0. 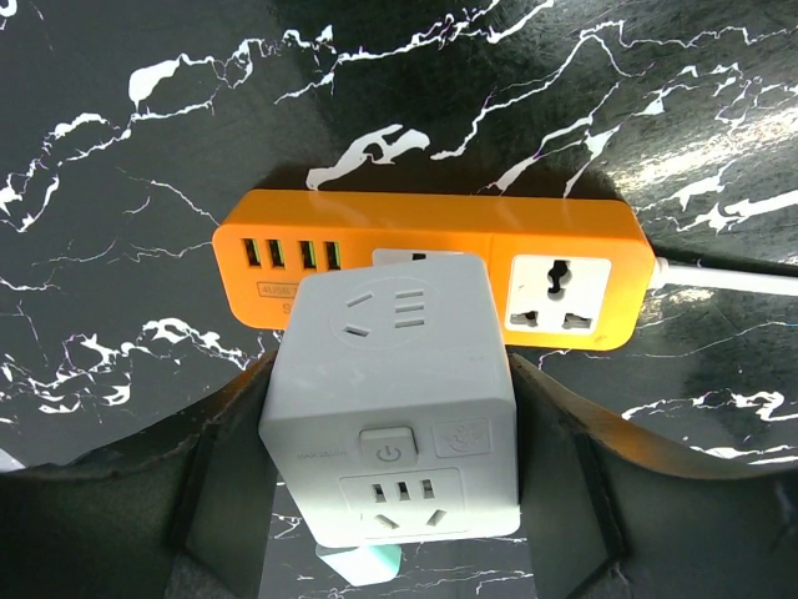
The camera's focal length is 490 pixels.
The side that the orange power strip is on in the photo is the left.
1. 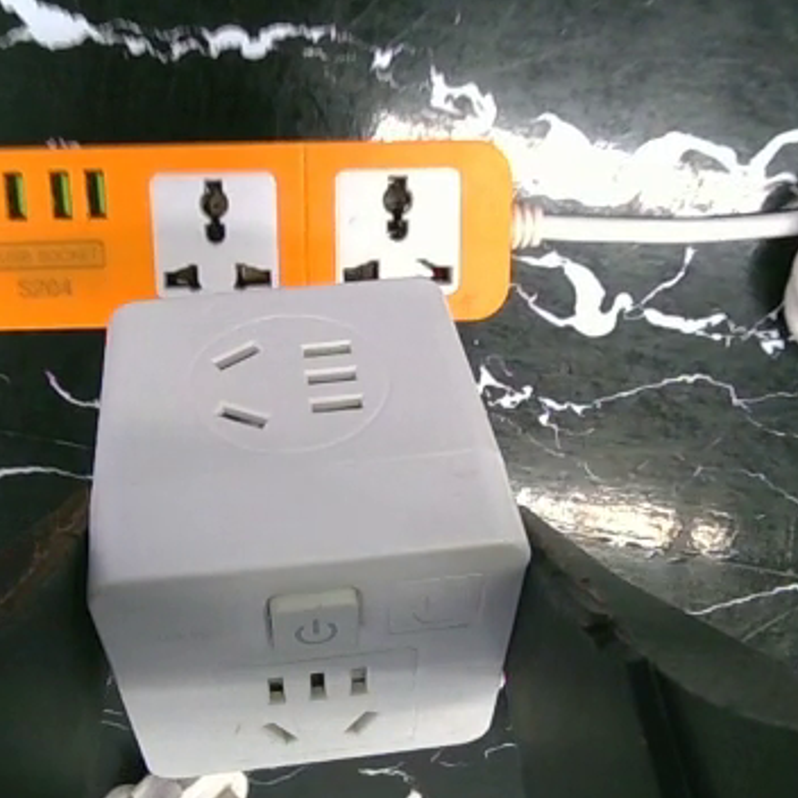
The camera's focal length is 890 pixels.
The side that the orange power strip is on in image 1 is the left.
